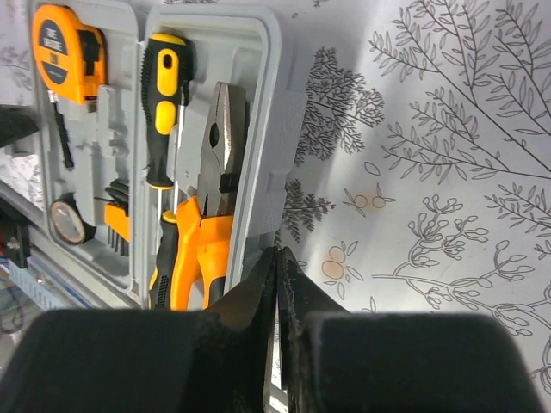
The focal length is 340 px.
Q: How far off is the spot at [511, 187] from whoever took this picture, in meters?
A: 0.136
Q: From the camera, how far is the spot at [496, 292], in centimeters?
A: 14.8
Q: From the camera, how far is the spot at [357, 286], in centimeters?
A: 18.3
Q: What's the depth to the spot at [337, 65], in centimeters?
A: 15.9
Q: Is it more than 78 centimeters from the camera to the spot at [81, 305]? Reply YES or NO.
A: NO.
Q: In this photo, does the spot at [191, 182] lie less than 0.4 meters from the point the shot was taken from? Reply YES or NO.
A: YES.
